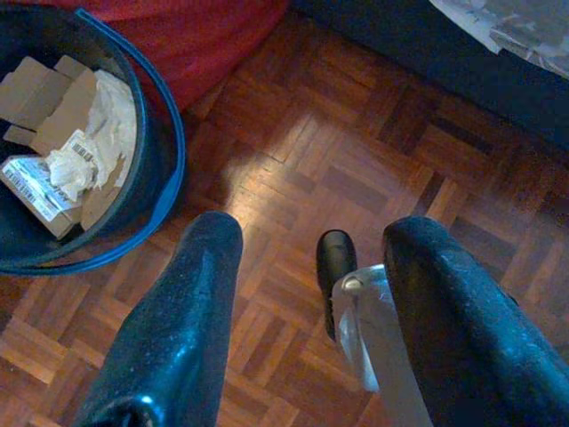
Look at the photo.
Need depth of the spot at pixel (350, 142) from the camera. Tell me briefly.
About 25.7 in.
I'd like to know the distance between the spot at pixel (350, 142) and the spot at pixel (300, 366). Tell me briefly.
approx 16.1 in
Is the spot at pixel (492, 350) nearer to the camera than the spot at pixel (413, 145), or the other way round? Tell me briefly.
The spot at pixel (492, 350).
